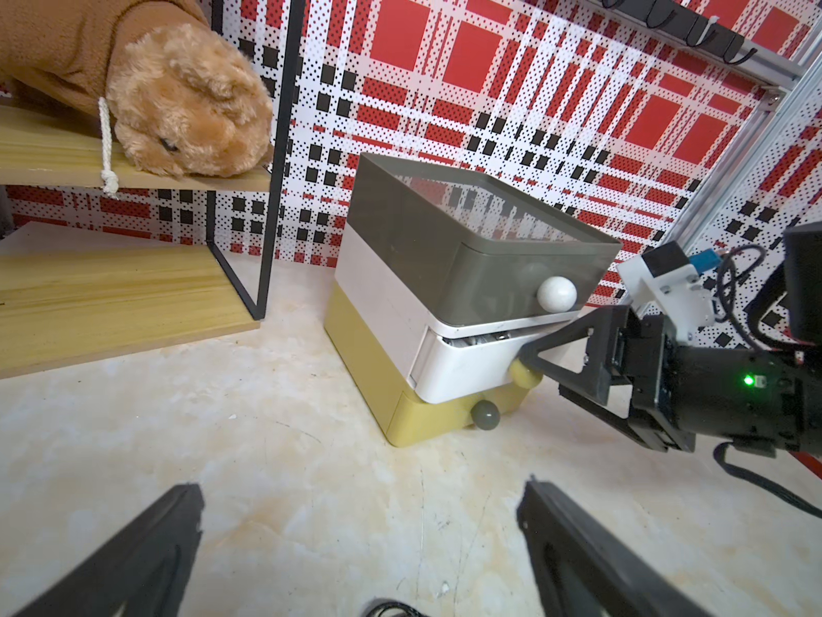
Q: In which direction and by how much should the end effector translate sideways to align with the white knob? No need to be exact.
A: Right 0.16 m
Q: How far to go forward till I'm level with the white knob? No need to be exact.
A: 0.19 m
